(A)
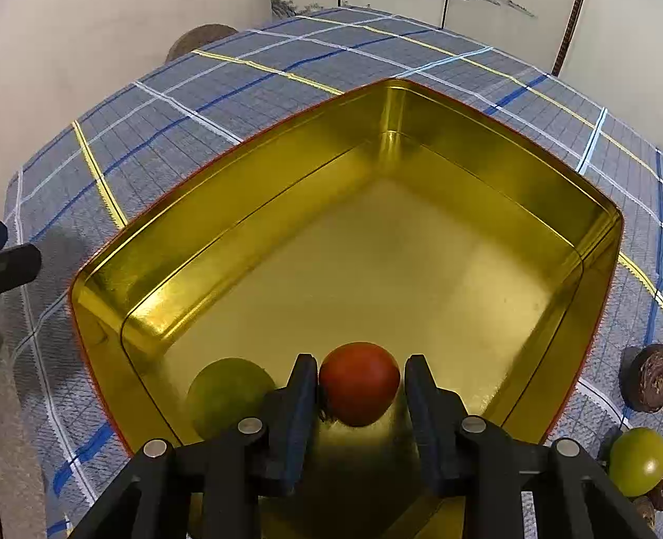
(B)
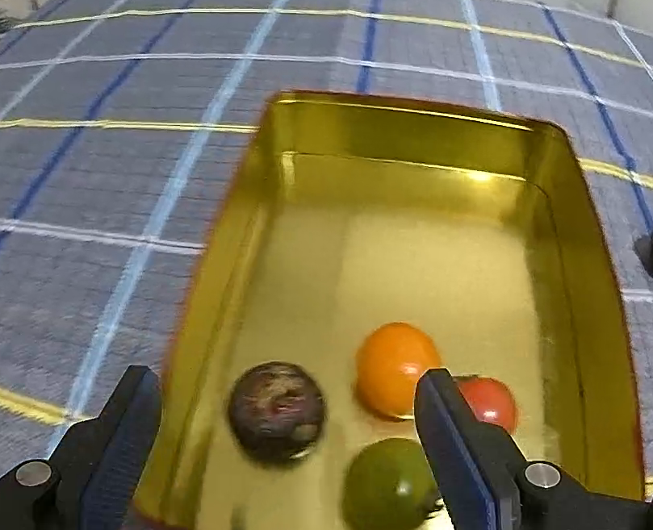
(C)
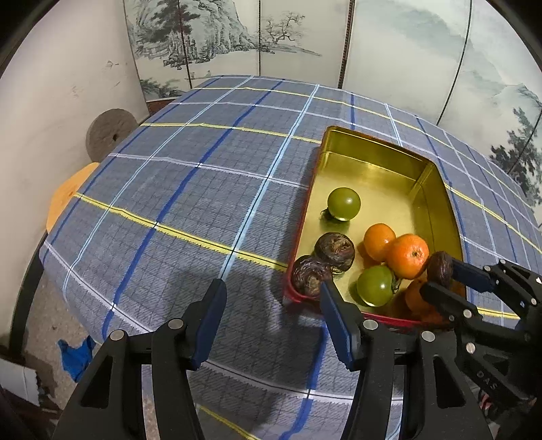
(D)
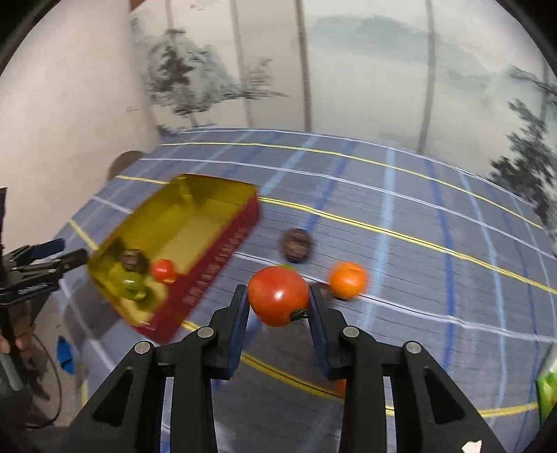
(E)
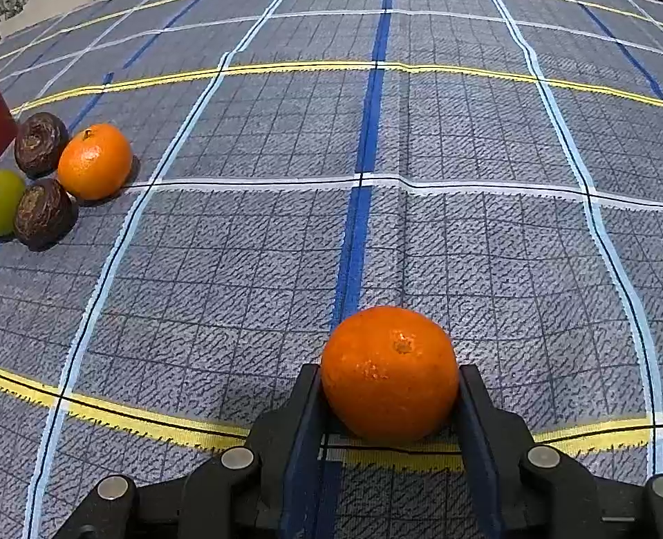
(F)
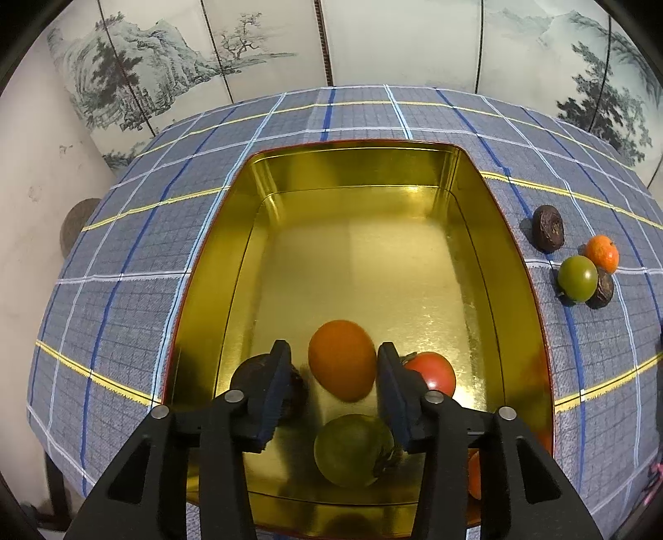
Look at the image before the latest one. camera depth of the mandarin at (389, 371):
100 millimeters.
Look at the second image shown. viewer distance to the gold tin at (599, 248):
208 millimeters.
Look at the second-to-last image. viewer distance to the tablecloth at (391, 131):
200 millimeters.
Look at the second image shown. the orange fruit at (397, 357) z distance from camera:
189 millimeters.
